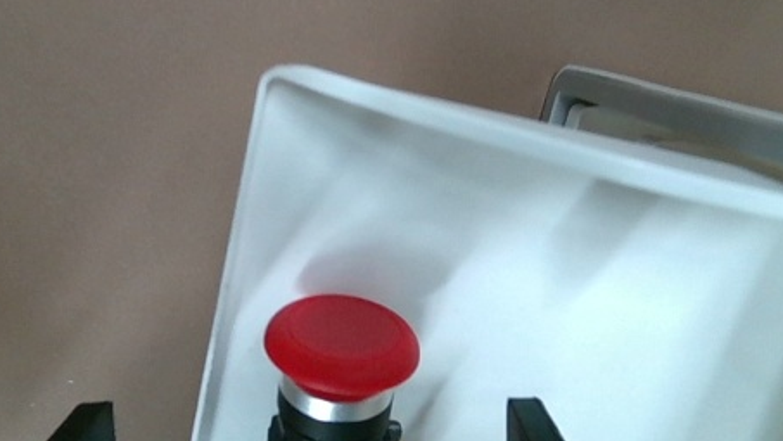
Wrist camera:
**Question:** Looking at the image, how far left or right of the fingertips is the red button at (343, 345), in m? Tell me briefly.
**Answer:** Best guess: 0.008 m to the right.

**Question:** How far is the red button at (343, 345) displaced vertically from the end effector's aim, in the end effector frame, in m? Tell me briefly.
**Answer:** 0.016 m up relative to the gripper axis.

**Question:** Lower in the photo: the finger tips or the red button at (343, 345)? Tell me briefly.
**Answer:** The finger tips are lower in the photo.

